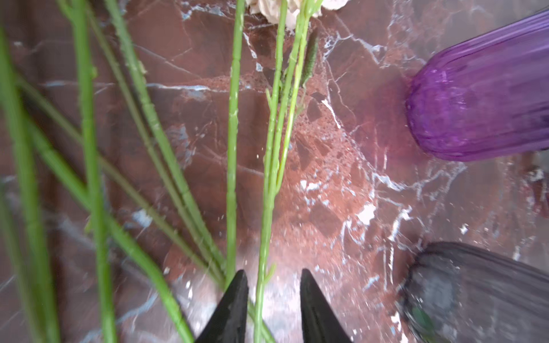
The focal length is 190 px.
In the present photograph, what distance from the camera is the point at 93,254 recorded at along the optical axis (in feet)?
0.338

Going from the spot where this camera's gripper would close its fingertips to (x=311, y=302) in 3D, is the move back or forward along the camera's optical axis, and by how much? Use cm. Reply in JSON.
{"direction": "back", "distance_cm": 2.3}

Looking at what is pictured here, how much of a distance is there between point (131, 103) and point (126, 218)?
0.203 ft

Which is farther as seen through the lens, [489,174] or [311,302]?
[489,174]

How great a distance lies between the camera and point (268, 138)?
141 mm

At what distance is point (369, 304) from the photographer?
0.173 meters

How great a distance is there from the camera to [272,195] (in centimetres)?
13.7

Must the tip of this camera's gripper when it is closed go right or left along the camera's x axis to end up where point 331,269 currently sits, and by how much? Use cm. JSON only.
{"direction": "right", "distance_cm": 4.9}

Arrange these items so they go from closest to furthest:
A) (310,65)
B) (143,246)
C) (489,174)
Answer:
(143,246) < (310,65) < (489,174)

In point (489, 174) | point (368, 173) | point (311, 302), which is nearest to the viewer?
point (311, 302)

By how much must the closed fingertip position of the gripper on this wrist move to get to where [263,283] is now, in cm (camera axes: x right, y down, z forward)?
(-0.6, 2.3, 4.0)

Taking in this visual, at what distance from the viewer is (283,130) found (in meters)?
0.148

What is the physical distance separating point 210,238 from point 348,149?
13.1cm

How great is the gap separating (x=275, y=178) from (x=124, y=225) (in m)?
0.094

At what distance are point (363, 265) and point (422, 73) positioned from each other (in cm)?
18.1

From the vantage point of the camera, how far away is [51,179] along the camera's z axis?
9.8 cm

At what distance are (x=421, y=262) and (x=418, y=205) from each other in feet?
0.171

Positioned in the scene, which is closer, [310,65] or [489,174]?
[310,65]

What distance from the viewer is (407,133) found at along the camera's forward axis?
0.661 ft

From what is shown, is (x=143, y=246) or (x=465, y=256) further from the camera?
(x=465, y=256)

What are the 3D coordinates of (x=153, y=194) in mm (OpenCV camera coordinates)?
(-72, 13, 114)

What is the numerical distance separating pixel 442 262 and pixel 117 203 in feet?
0.830

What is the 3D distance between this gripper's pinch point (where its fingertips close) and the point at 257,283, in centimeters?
4.8

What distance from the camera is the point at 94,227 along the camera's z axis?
0.325 ft

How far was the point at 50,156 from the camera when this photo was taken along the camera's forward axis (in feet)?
0.311

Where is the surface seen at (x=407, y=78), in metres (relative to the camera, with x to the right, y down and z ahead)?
(0.143, -0.093, 0.205)

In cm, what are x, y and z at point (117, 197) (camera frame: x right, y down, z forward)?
(-8.8, 1.4, 10.8)
